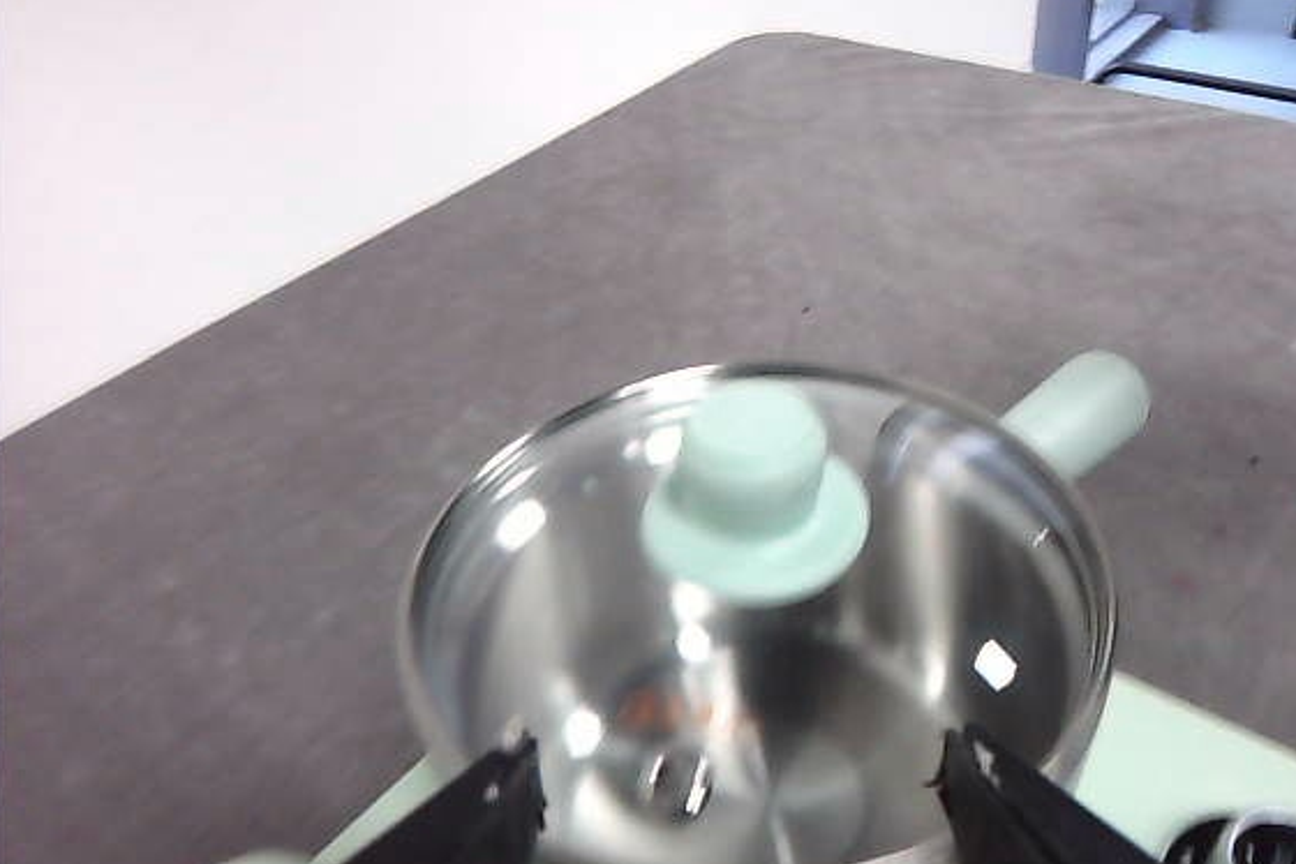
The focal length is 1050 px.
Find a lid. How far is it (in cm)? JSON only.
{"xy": [735, 585], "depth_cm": 21.7}
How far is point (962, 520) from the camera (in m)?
0.271
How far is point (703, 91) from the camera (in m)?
0.833
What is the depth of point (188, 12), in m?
0.541
